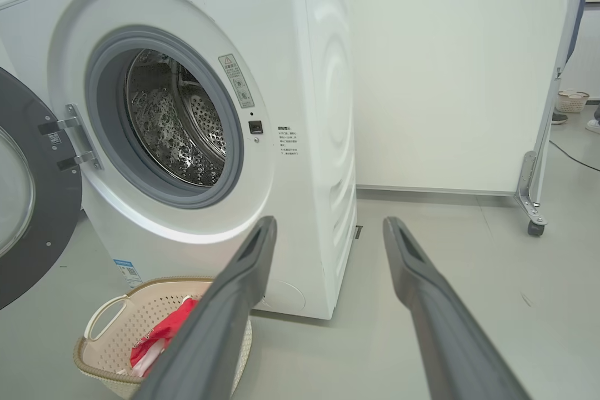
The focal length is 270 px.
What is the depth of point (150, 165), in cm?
62.9
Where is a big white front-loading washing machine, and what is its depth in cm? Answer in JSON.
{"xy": [253, 164], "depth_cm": 48.5}
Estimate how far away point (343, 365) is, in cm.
55.5
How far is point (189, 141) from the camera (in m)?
0.687
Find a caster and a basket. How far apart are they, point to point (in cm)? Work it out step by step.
Caster: at (534, 229), depth ~ 84.7 cm
Basket: at (103, 351), depth ~ 50.1 cm
Offset in the image plane ~ 111.6 cm
Depth offset = 84.7 - 50.1 = 34.6 cm
Distance = sqrt(offset in the image plane**2 + depth offset**2) = sqrt(111.6**2 + 34.6**2) = 116.8 cm
